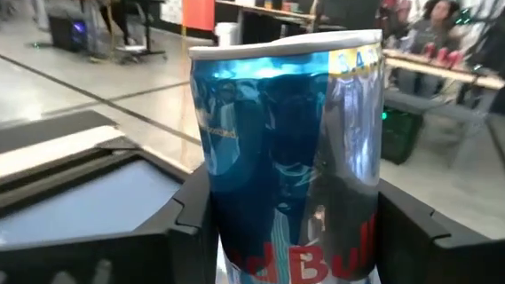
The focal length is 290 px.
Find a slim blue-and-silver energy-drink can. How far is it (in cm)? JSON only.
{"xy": [288, 92], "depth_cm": 6.4}
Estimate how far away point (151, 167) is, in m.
0.55
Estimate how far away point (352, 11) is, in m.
3.08
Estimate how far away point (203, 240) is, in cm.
6.7
